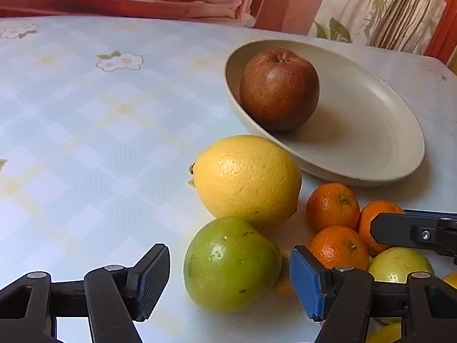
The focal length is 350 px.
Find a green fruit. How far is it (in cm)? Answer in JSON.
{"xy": [230, 265], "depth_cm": 14.2}
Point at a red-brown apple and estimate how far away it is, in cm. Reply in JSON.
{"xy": [278, 89], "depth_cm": 24.9}
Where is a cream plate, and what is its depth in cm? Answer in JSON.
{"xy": [376, 161], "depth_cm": 28.8}
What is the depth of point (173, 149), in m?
0.250
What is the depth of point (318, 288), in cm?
10.2
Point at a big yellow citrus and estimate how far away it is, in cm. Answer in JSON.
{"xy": [247, 176], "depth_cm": 18.2}
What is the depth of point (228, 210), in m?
0.187
